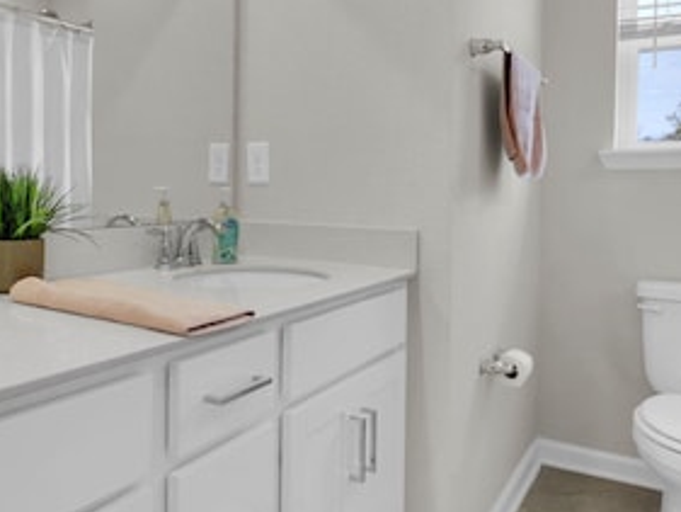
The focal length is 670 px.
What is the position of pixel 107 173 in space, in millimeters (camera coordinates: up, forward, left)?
(208, 1595, 588)

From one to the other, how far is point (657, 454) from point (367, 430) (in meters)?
1.00

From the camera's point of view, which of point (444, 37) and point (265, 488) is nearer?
point (265, 488)

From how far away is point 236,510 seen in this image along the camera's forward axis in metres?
1.12

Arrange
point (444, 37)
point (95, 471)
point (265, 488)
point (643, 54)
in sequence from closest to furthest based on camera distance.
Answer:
point (95, 471)
point (265, 488)
point (444, 37)
point (643, 54)

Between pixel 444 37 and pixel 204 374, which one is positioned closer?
pixel 204 374

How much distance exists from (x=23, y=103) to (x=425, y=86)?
979mm

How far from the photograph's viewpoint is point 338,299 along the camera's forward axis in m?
1.39

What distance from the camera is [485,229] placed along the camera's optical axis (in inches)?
80.4

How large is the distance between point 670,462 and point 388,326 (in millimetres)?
949

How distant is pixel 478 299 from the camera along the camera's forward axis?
78.9 inches

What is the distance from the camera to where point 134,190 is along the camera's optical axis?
5.54 ft

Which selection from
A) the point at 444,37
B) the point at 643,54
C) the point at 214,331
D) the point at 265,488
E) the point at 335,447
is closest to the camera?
the point at 214,331

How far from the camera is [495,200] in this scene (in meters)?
2.13

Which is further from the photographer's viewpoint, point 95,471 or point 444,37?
point 444,37

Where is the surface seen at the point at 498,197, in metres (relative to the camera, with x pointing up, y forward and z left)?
(0.19, 2.16, -0.47)

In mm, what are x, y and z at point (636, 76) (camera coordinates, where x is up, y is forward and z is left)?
(697, 2682, -1105)

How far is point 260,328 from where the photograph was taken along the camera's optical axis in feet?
3.84

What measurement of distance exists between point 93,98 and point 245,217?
62 cm

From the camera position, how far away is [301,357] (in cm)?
129

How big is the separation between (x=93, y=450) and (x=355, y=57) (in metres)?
1.29

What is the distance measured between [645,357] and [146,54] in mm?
2009

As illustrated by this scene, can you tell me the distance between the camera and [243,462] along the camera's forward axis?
3.72ft
